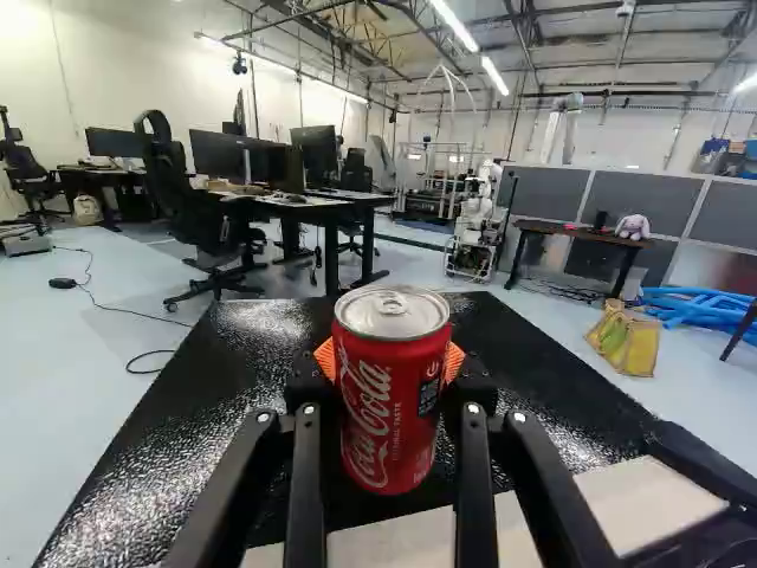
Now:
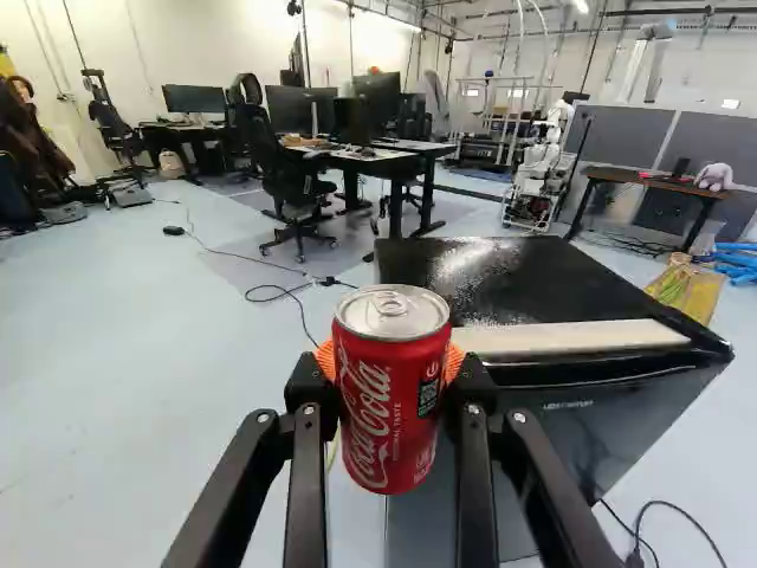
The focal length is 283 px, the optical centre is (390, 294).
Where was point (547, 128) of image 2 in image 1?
[478, 183]
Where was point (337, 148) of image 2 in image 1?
[266, 194]
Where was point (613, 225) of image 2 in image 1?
[547, 273]
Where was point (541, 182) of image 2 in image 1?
[478, 233]
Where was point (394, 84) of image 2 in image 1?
[329, 135]
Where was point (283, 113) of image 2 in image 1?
[211, 157]
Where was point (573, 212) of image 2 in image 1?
[510, 261]
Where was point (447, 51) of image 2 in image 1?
[391, 121]
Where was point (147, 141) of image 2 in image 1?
[63, 184]
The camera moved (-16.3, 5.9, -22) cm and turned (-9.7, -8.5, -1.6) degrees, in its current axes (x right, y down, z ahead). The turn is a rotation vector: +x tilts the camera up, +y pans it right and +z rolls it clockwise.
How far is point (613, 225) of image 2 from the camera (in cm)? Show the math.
In image 1: (547, 273)
Lens distortion: small
With the camera's turn undone = (547, 273) rotated by (9.7, 8.5, 1.6) degrees = (614, 224)
Shift in x = 614 - 613 = 1 px, too small to triangulate
Estimated depth: about 298.4 cm
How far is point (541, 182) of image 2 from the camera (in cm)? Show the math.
In image 1: (478, 233)
Lens distortion: small
With the camera's turn undone = (478, 233) rotated by (9.7, 8.5, 1.6) degrees = (536, 178)
Shift in x = 536 - 541 = -5 px, too small to triangulate
Estimated depth: about 282.2 cm
